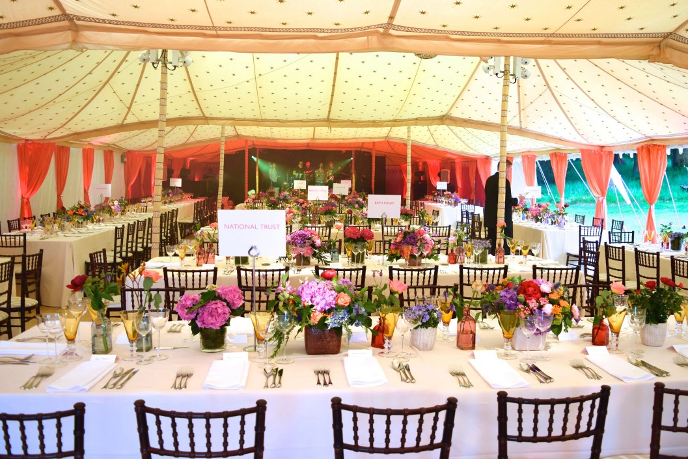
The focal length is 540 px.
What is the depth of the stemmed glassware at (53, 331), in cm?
280.3
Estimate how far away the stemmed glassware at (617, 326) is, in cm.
309.8
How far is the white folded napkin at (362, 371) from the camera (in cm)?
259.4
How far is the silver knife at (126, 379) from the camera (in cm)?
247.1
